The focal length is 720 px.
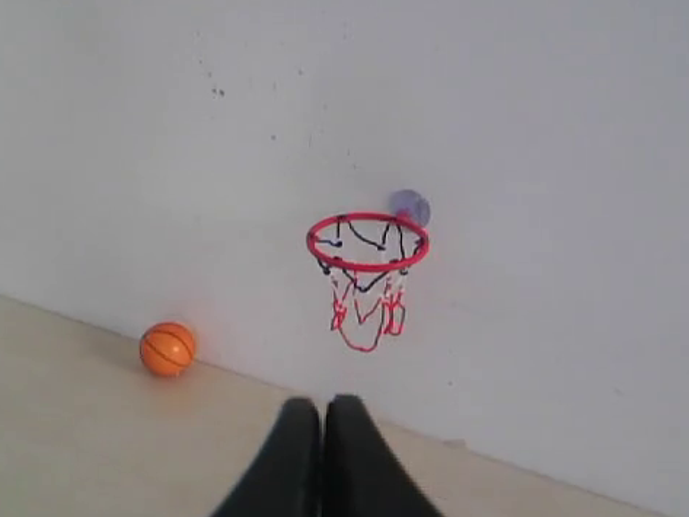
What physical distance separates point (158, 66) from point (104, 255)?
0.249 metres

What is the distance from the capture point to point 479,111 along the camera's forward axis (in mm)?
605

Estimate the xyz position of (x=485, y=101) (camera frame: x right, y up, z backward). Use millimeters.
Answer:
(117, 131, -600)

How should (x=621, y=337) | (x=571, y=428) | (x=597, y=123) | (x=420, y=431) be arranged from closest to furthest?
(x=597, y=123) < (x=621, y=337) < (x=571, y=428) < (x=420, y=431)

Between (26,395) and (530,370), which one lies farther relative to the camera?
(26,395)

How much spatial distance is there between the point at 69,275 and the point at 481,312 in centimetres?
53.2

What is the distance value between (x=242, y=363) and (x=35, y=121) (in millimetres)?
377

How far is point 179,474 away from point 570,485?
0.355 meters

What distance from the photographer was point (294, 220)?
0.721m

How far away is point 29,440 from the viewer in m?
0.681

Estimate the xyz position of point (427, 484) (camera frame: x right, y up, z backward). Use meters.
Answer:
(0.075, -0.204, -0.653)

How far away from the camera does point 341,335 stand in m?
0.732

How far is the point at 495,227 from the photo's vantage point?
0.627 m

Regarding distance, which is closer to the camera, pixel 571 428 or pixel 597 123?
pixel 597 123

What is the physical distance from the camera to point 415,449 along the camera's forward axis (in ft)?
2.310

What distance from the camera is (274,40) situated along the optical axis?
67.2 centimetres

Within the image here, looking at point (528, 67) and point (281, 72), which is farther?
point (281, 72)

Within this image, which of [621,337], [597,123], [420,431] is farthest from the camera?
[420,431]

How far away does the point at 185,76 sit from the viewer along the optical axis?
73.0 centimetres

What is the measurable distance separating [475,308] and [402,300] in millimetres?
71

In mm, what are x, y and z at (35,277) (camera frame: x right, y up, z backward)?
(-403, -25, -932)

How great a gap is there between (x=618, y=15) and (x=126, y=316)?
0.630 meters

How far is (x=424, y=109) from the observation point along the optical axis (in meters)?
0.626
